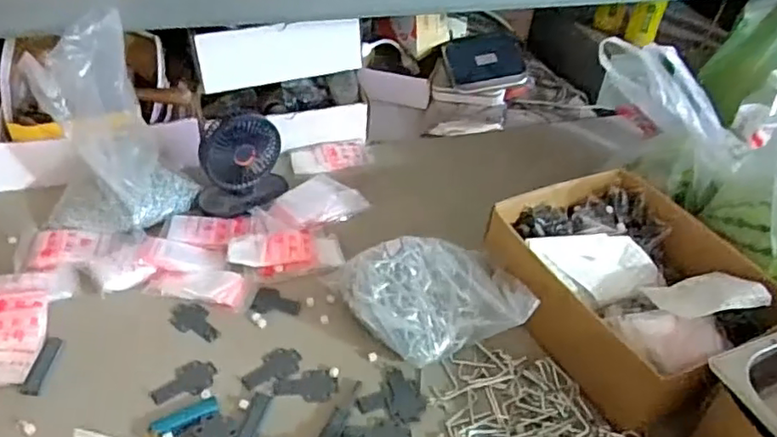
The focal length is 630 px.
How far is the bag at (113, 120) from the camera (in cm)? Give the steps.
Edges: (71, 25), (161, 222)
True span ≈ 29.9 cm
Span in the image = √((161 - 71)² + (222 - 25)²) = 217 px
Distance from the camera = focal length × true span / span in the image = 630 × 29.9 / 217 = 86.8 cm
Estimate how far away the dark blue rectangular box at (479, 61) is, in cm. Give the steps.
Edges: (443, 61), (525, 61)
True span ≈ 16.7 cm
Span in the image = 525 - 443 = 82 px
Distance from the camera = focal length × true span / span in the image = 630 × 16.7 / 82 = 128.3 cm
